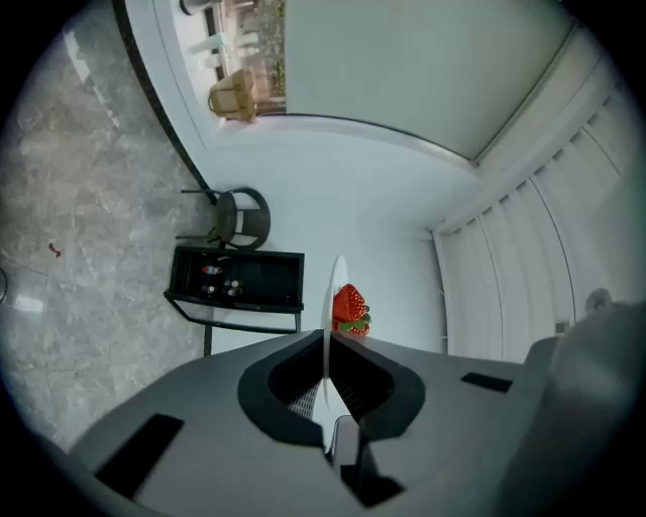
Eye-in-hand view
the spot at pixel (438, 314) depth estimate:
156.6cm
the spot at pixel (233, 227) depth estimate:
125.5cm
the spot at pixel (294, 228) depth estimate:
162.6cm
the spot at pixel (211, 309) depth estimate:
128.7cm
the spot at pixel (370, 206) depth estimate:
144.2cm
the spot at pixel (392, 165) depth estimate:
96.7cm
